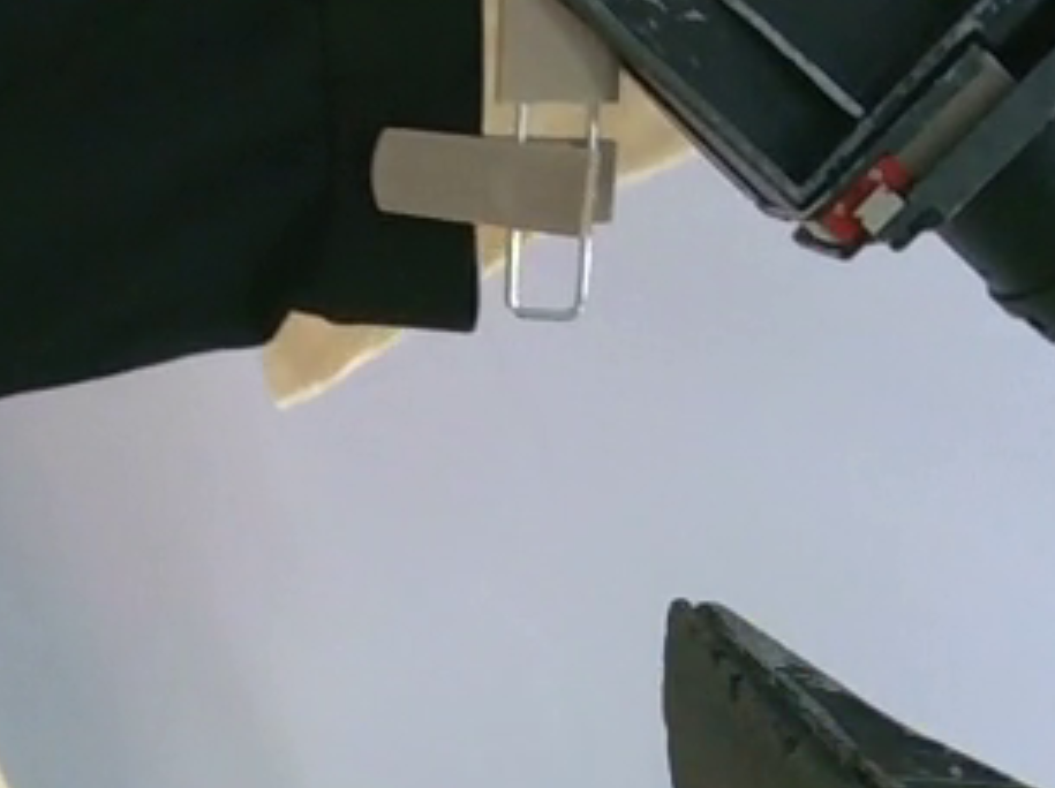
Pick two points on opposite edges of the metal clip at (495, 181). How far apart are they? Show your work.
Real size: about 5.6 cm
Edge pixels: (374, 177), (609, 186)
Apparent size = sqrt((609 - 374)^2 + (186 - 177)^2) = 235 px
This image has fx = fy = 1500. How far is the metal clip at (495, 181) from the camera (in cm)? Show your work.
Distance = focal length * real size / apparent size = 1500 * 5.6 / 235 = 35.7 cm
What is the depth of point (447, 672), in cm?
82.0
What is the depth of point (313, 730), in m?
0.84
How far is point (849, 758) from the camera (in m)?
0.10
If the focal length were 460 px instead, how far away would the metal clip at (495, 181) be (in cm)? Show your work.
Distance = focal length * real size / apparent size = 460 * 5.6 / 235 = 11.0 cm
